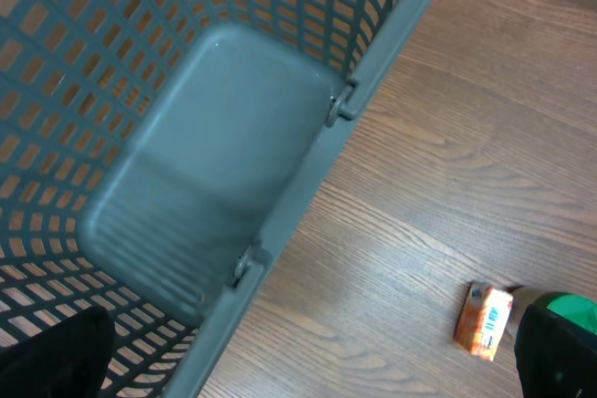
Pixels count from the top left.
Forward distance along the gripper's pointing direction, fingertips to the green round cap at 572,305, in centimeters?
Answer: ~19.8 centimeters.
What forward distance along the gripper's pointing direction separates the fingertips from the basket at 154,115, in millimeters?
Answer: ~400 millimeters.
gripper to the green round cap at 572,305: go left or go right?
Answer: Right.
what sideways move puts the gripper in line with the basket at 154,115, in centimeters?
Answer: Left: 19.8 centimeters.
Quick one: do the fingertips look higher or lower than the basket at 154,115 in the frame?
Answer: Lower.
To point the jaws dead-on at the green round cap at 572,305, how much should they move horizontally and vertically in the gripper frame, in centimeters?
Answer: Right: 26.3 centimeters / down: 17.5 centimeters.
